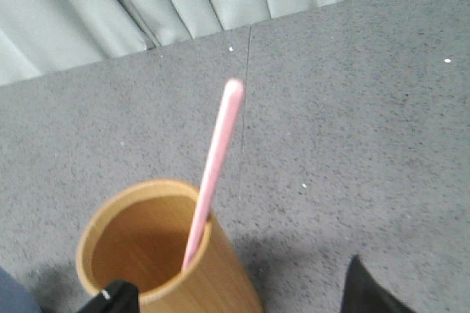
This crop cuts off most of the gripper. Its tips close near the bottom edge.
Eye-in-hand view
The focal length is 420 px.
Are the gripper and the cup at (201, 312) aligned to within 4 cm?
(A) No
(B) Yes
A
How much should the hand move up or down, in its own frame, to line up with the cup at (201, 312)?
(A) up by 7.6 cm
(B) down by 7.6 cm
B
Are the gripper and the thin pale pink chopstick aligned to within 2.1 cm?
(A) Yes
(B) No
B
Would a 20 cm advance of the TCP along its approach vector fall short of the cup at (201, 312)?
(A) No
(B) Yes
A
